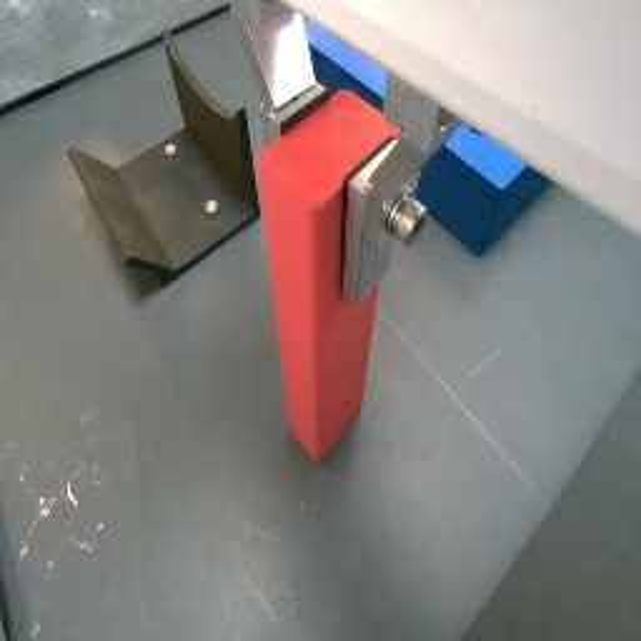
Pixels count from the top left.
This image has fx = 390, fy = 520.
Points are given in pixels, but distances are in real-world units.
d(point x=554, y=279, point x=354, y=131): 23 centimetres.
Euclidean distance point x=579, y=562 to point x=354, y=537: 11 centimetres.
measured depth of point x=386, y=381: 25 centimetres.
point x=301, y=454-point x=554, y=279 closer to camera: Point x=301, y=454.
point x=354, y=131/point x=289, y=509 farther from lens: Point x=289, y=509.
